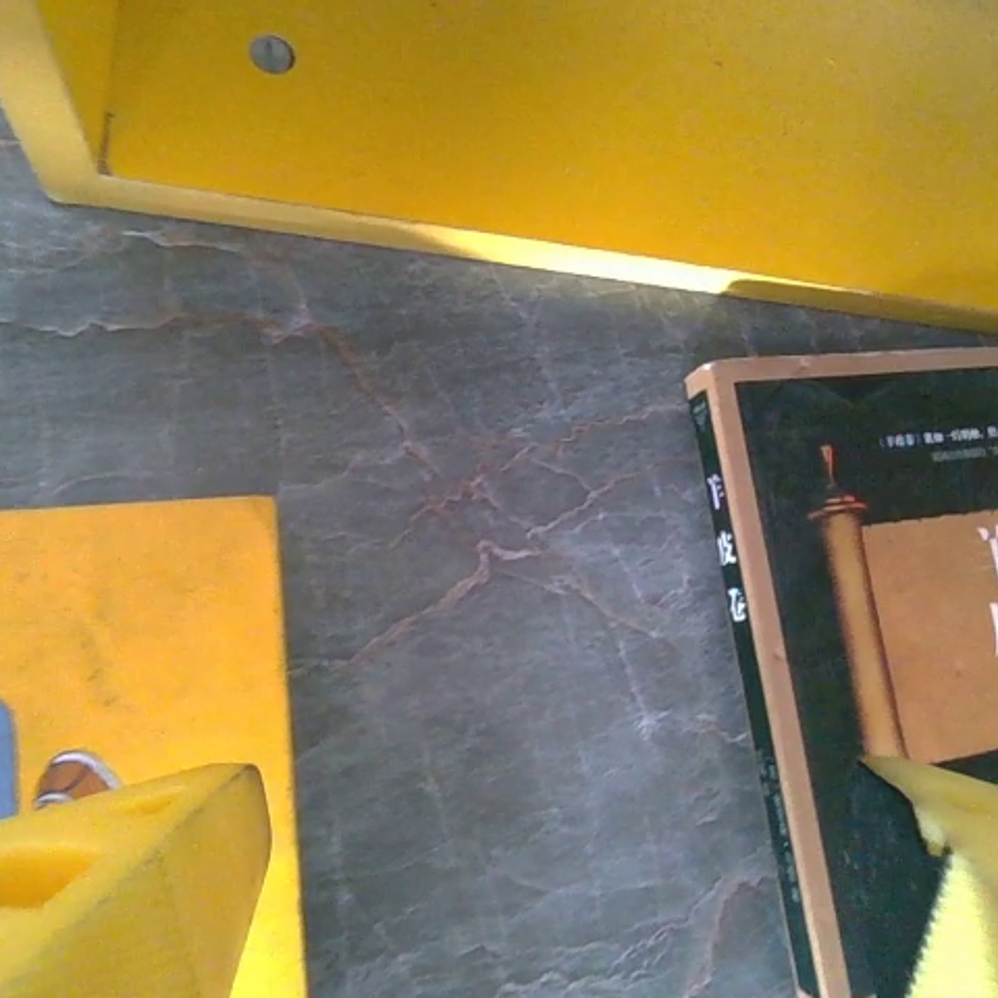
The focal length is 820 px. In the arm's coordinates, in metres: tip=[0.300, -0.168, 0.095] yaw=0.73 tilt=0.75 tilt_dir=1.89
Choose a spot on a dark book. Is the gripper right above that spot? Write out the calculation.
Dark book: at (959, 535)
Going straight down, the gripper lands at: (415, 754)
Gap right in the picture ≈ 0.133 m
Gap up in the picture ≈ 0.050 m
Picture right, in the arm's axes = (cos(yaw), sin(yaw)) = (cos(0.73), sin(0.73)) = (0.745, 0.667)
Picture up, in the arm's axes = (-sin(yaw), cos(yaw)) = (-0.667, 0.745)
Move = gap right × picture right + gap up × picture up = 0.133 × (0.745, 0.667) + 0.050 × (-0.667, 0.745) = (0.066, 0.126) m
Goal = tip + move = (0.300, -0.168) + (0.066, 0.126) = (0.366, -0.042) m
Distance to move = √(0.066² + 0.126²) = 0.142 m
Lined up (within 0.02 m)? 0.142 ≥ 0.02, so no
